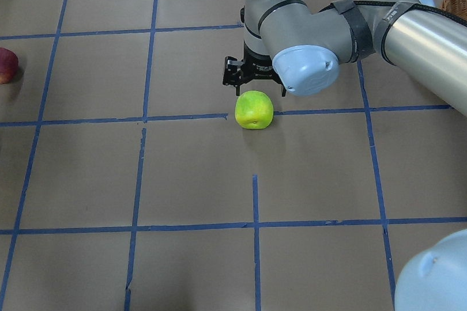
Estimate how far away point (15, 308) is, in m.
0.745
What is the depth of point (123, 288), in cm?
74.9
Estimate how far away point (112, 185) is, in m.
0.835
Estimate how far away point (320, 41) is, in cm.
50.4
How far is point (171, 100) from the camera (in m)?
0.909
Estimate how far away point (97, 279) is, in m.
0.761
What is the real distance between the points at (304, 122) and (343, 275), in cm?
31.4
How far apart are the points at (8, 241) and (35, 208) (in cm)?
7.5
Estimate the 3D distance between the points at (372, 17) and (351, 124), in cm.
38.4
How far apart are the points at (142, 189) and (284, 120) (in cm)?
33.2
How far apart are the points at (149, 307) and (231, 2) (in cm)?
71.8
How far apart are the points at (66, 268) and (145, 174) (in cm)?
22.6
